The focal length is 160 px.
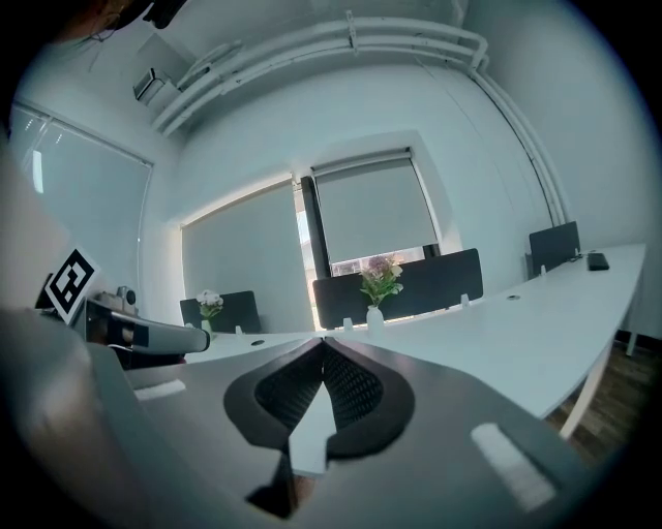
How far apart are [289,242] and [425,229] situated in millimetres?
842

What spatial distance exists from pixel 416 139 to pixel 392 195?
15.64 inches

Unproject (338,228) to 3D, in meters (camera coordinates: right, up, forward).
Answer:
(0.055, 0.202, 0.946)

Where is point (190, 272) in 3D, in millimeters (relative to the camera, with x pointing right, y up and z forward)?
(-1227, -95, 1113)

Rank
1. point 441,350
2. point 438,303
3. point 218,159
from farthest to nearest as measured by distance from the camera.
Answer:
point 218,159 > point 438,303 > point 441,350

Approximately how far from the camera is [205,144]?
41.69 inches

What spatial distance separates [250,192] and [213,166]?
0.448 m

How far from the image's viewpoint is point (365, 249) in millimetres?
912

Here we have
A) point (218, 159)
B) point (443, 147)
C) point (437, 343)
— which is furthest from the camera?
point (218, 159)

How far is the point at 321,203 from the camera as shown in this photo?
3.205ft

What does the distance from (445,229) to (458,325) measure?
553mm

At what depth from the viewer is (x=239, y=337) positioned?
738mm

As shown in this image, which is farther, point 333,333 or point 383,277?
point 333,333

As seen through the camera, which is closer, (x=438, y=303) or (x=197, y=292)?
(x=438, y=303)

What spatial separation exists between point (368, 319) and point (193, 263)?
145.4 cm

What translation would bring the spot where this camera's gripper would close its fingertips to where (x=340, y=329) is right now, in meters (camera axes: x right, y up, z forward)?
(0.057, -0.256, 0.573)

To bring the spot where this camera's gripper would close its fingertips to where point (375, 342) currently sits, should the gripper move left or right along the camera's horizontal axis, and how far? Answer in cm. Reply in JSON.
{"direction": "right", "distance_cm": 16.7}

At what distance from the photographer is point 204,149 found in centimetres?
105.0

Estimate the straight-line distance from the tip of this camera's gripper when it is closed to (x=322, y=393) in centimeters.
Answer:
31.9

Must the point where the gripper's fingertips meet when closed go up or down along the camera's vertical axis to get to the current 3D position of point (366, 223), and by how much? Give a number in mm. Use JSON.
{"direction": "up", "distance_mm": 283}

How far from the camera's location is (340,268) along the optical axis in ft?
3.290

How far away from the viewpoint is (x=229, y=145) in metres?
0.971

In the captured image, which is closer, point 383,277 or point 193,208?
point 383,277

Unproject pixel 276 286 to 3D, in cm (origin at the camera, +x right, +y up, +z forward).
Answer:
(-33.0, -15.7, 93.8)

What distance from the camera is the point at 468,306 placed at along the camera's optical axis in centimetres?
55.1

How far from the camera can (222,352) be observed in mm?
547

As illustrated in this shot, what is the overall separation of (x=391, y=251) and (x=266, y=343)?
821 mm
